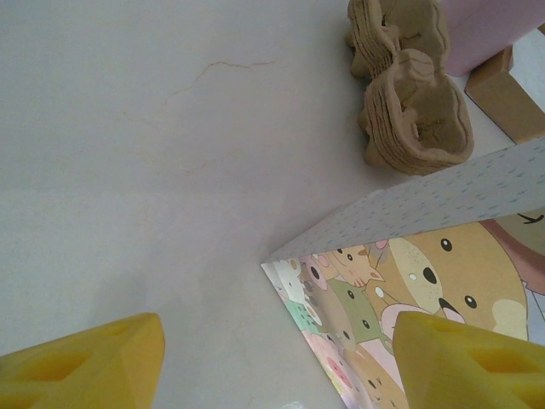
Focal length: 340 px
Next, the distance between point (x=368, y=61) and point (x=219, y=77). (Unit: cm) Digits only. 15.4
Estimate how far from the lens point (x=481, y=209) is. (Unit: cm) Digits only. 12.8
Depth reading at point (x=284, y=180) (cm)? Digits only. 32.3
Of point (x=341, y=308) and point (x=458, y=266), which sits deeper in the scene? point (x=341, y=308)
What distance is point (x=219, y=77) from the camera at (cm)? Digits only. 32.0
In this picture, how far from the camera is point (x=368, y=61) (cm)? Digits only. 34.3
From this vantage point, how far off is point (x=475, y=155) (cm)? Digits only. 44.9
Estimate, in the real 3D scene, the distance from point (x=458, y=266) to point (x=284, y=180). (Unit: cm) Digits only. 20.3
